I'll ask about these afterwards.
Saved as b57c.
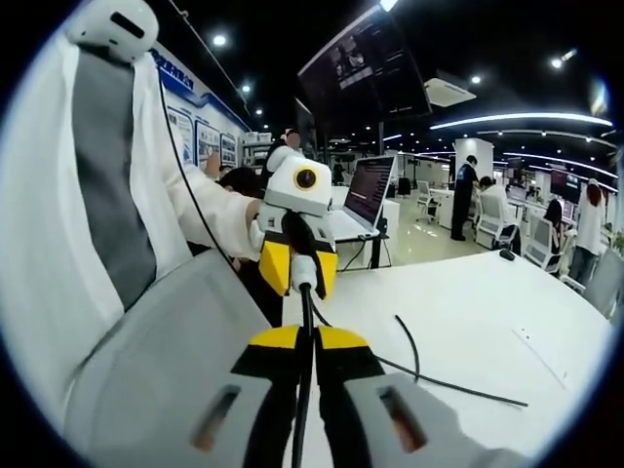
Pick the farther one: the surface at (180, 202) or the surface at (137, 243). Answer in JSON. {"estimate": "surface at (180, 202)"}
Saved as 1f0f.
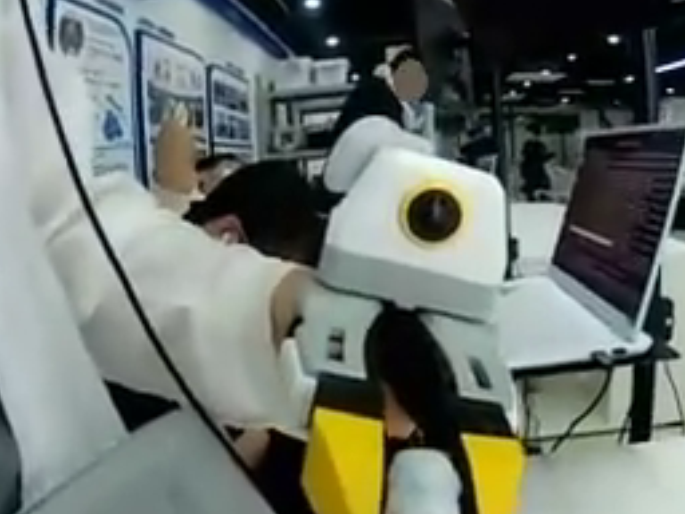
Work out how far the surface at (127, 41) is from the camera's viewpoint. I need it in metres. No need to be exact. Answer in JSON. {"estimate_m": 2.43}
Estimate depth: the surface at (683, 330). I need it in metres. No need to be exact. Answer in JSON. {"estimate_m": 1.87}
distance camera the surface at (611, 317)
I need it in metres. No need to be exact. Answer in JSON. {"estimate_m": 0.59}
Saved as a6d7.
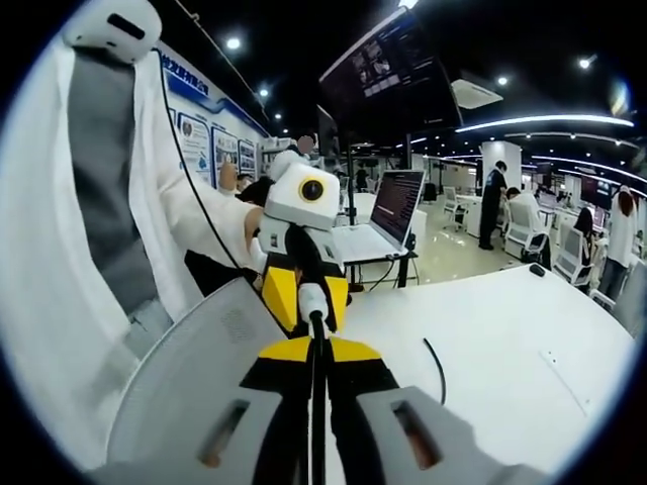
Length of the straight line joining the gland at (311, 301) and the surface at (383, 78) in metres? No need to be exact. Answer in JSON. {"estimate_m": 0.65}
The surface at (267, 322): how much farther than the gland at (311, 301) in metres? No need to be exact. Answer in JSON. {"estimate_m": 0.21}
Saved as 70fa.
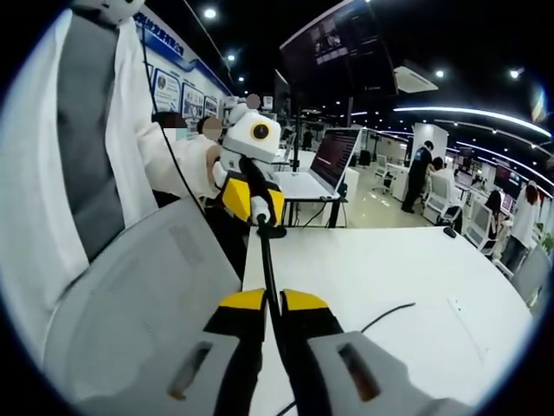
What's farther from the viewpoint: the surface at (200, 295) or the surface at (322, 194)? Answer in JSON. {"estimate": "surface at (322, 194)"}
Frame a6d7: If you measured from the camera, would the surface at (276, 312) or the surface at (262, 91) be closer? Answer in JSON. {"estimate": "surface at (276, 312)"}
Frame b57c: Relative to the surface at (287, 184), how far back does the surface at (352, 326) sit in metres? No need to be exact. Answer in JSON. {"estimate_m": 0.20}
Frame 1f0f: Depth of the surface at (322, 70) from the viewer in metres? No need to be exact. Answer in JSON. {"estimate_m": 4.74}
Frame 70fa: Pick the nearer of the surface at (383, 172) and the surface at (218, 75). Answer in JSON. {"estimate": "surface at (218, 75)"}
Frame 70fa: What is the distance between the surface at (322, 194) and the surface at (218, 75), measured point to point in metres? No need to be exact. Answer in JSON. {"estimate_m": 3.81}
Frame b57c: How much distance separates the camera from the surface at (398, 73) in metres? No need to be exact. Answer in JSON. {"estimate_m": 0.38}
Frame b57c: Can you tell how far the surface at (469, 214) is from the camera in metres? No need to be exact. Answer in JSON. {"estimate_m": 2.84}
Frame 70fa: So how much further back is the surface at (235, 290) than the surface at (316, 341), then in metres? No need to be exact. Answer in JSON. {"estimate_m": 0.33}
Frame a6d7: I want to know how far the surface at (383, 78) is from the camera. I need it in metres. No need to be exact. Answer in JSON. {"estimate_m": 0.47}
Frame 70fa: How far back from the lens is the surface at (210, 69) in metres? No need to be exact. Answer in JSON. {"estimate_m": 2.56}
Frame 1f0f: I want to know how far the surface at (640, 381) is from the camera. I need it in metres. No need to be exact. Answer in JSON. {"estimate_m": 0.70}
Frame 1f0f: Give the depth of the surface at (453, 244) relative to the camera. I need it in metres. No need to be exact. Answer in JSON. {"estimate_m": 0.24}
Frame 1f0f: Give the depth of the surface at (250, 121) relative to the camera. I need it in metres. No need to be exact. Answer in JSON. {"estimate_m": 4.20}
